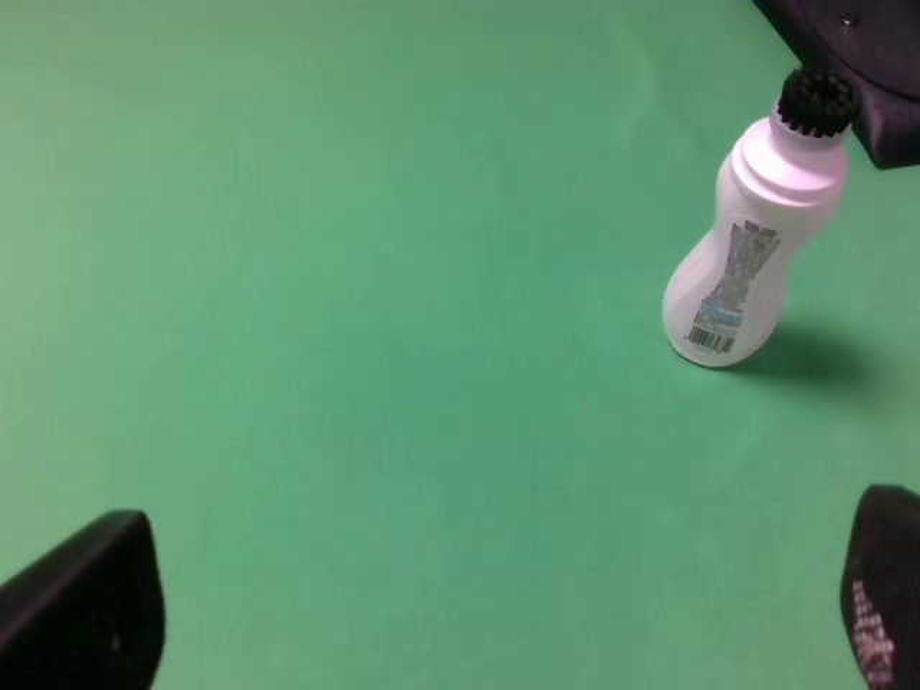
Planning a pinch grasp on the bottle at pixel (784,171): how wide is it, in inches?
The bottle at pixel (784,171) is approximately 1.4 in in width.
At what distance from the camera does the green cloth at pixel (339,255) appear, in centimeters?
The green cloth at pixel (339,255) is at a depth of 40.7 cm.
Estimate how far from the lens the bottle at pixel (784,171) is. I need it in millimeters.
The bottle at pixel (784,171) has a depth from the camera of 285 mm.
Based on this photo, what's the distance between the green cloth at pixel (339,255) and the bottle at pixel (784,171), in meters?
A string stretched from the green cloth at pixel (339,255) to the bottle at pixel (784,171) would measure 0.202 m.
